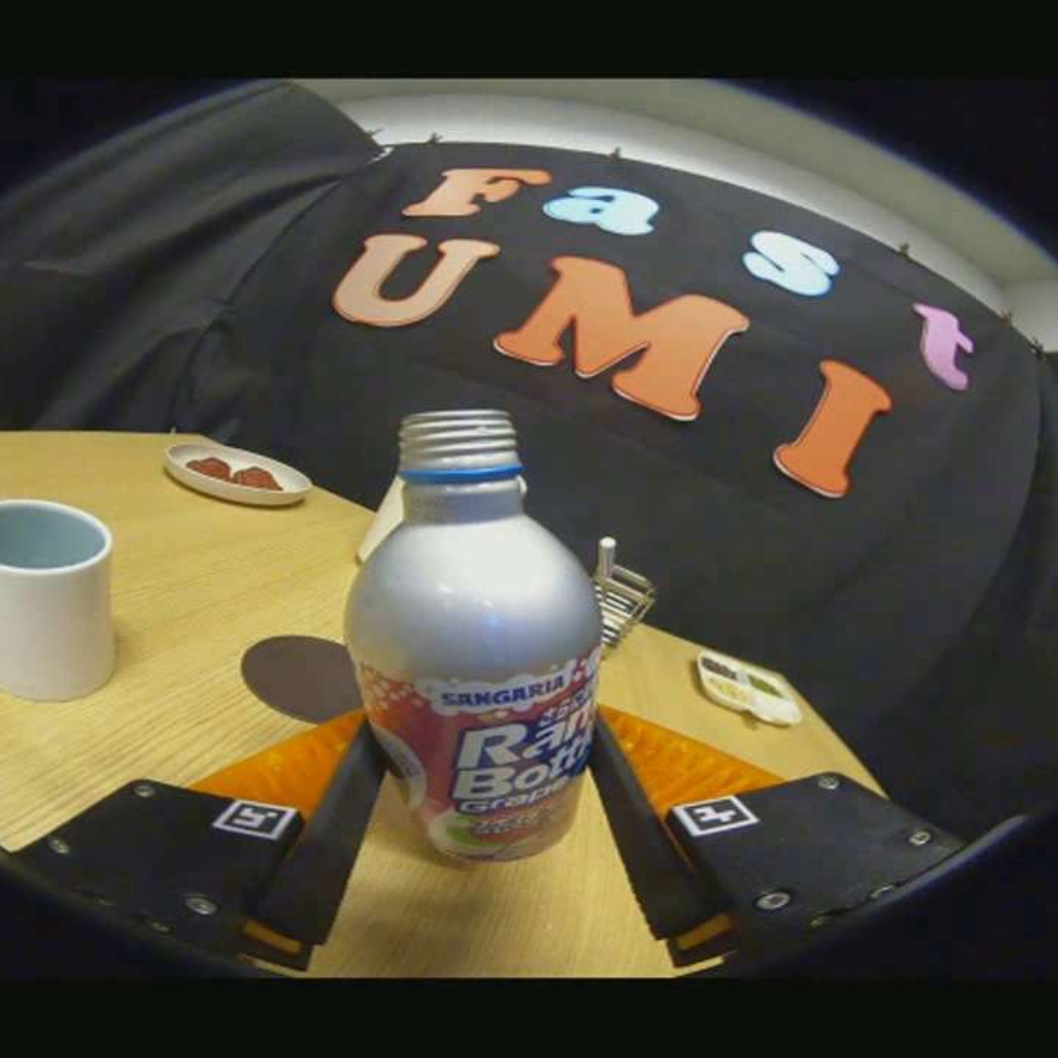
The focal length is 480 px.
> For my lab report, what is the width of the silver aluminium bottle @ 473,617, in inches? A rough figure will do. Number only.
2
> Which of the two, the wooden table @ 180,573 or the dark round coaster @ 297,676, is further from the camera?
wooden table
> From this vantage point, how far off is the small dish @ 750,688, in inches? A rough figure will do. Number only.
22
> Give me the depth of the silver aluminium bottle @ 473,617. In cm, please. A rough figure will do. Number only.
9
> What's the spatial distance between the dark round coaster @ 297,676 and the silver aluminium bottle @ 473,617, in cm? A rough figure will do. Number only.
23
